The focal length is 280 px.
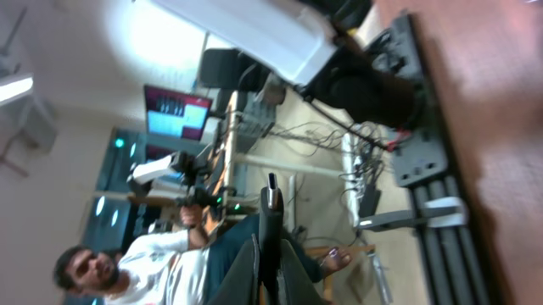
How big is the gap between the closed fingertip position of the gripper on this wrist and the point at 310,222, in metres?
2.241

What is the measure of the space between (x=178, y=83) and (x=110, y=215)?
190.7cm

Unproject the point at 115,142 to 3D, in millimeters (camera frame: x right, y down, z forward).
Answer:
(-2120, -126, 3792)

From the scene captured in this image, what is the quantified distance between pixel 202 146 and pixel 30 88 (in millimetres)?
2620

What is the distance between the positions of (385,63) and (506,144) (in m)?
0.182

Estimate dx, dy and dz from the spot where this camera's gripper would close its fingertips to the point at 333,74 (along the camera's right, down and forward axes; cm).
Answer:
(6.1, -10.9, 16.5)

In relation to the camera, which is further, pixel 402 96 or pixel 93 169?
pixel 93 169

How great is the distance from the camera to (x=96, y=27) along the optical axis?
279.7 centimetres

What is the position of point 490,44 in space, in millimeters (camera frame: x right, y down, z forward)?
(226, -110, 278)

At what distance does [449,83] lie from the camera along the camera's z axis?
0.316 metres

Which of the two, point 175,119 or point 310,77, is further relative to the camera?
point 175,119

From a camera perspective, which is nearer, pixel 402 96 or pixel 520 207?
pixel 520 207

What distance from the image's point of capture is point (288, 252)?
0.080 meters

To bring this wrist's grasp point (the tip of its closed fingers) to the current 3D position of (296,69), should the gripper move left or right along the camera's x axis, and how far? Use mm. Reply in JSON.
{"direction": "right", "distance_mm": 26}

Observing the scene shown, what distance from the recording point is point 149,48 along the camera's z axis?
3.024 meters

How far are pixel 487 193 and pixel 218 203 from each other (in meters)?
1.213

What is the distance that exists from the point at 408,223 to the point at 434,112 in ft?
0.412

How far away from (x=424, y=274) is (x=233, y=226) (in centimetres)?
100.5

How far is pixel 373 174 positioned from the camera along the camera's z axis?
1.644 m

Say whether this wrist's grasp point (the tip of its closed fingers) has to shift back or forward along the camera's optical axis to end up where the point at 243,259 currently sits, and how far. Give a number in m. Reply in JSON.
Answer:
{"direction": "back", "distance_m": 0.019}

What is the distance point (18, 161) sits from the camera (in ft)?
10.795

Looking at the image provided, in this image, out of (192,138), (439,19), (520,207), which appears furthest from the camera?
(192,138)

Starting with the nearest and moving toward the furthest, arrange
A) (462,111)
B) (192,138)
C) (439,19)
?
(462,111), (439,19), (192,138)

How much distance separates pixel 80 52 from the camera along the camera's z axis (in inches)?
118.50

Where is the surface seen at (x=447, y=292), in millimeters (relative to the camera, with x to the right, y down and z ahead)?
(168, 132, 255)

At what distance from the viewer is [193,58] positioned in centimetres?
314.7

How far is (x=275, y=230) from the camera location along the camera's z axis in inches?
3.26
